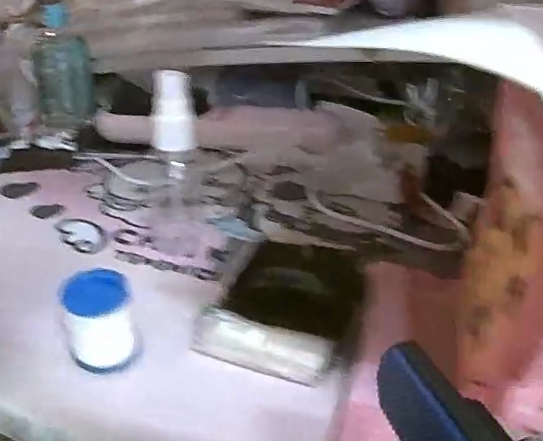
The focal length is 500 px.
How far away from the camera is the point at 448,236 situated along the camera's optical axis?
0.296 m

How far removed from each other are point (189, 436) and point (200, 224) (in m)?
0.148

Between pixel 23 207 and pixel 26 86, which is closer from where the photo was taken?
pixel 23 207

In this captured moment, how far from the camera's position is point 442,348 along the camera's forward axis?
8.59 inches

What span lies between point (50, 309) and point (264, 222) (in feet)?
0.449

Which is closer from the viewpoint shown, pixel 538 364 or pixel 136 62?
pixel 538 364

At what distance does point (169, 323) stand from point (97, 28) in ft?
1.026

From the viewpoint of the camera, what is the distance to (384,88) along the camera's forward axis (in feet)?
1.475

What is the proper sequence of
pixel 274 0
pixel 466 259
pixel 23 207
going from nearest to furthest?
pixel 466 259 < pixel 23 207 < pixel 274 0

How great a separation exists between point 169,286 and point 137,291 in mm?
16

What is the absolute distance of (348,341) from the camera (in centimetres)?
20.8

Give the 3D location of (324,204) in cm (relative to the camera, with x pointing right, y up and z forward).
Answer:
(3.4, 1.0, 32.4)

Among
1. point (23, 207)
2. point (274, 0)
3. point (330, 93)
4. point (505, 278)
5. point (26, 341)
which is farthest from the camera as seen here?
point (330, 93)

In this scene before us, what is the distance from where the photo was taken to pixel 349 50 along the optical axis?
35.9cm

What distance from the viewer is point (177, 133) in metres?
0.239

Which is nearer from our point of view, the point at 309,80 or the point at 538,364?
the point at 538,364

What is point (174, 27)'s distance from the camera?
15.80 inches

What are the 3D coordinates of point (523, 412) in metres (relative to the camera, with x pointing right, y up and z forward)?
(0.076, -0.055, 0.125)

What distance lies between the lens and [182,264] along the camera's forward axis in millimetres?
264

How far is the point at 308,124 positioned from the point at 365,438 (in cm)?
25.0

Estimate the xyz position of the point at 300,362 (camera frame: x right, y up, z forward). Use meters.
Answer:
(0.013, -0.057, 0.198)

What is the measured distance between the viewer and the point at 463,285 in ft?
0.821

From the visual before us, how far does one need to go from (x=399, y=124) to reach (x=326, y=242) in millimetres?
165
